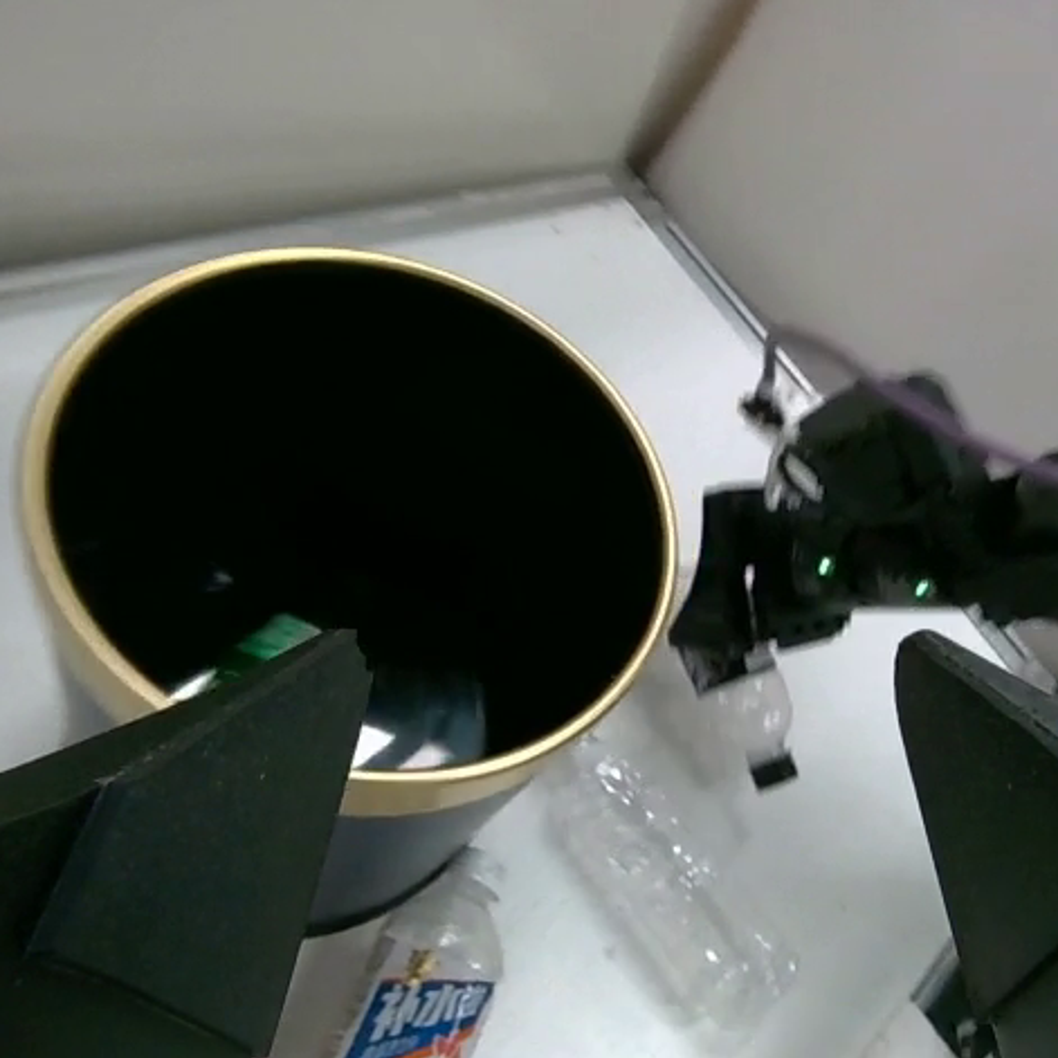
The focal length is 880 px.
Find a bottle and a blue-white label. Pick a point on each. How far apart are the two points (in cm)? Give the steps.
Bottle: at (434, 971), depth ≈ 41.9 cm
Blue-white label: at (418, 1023), depth ≈ 40.5 cm
Offset in the image plane ≈ 1.8 cm
Depth offset = 41.9 − 40.5 = 1.4 cm
Straight-line distance = √(offset in the image plane² + depth offset²) = √(1.8² + 1.4²) = 2.3 cm
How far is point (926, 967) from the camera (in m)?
0.617
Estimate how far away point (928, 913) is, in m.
0.641
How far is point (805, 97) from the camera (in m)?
0.834
